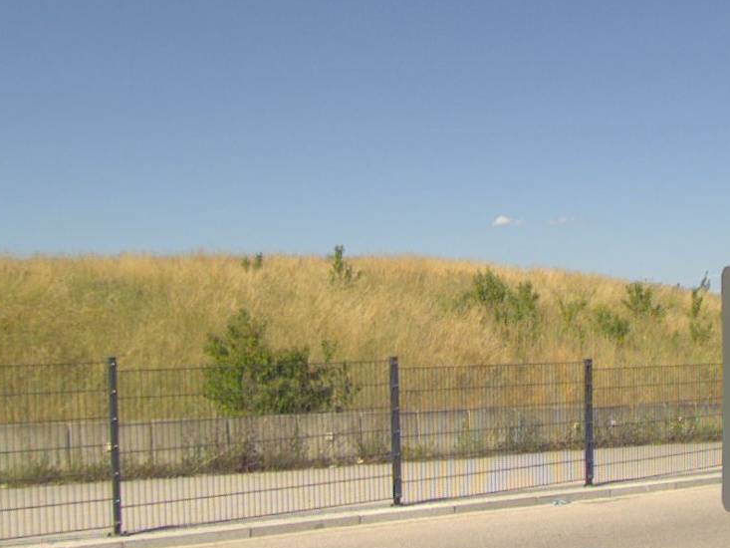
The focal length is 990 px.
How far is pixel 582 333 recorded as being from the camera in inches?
1094

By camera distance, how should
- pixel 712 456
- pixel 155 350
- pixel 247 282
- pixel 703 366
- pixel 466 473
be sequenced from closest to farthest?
pixel 466 473 < pixel 712 456 < pixel 155 350 < pixel 247 282 < pixel 703 366

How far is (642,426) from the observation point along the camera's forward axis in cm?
1779

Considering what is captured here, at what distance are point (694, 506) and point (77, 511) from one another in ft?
19.3

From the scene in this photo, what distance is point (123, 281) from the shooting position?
81.5 ft

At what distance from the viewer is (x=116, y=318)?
2134cm

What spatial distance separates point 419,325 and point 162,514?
15.1 metres

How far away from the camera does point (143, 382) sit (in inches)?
695

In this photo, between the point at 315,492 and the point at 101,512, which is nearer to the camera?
the point at 101,512

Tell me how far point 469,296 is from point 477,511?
17.9m

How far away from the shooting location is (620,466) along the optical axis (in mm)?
12936

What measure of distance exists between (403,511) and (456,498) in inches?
30.5

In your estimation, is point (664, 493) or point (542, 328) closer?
point (664, 493)

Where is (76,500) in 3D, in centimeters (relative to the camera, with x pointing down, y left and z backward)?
(225, 295, -1033)

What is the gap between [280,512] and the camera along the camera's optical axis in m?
8.41

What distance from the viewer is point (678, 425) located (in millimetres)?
18118

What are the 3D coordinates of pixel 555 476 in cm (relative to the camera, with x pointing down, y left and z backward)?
(235, -231, -1163)

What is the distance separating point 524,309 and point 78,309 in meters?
11.4

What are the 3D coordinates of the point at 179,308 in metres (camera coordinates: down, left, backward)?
(0.76, 4.11, -22.78)

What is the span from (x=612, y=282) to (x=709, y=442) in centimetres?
2048

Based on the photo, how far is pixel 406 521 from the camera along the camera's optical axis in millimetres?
8316

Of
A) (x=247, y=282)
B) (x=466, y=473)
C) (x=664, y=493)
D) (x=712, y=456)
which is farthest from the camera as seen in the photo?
(x=247, y=282)

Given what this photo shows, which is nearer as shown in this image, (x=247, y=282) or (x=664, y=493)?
(x=664, y=493)
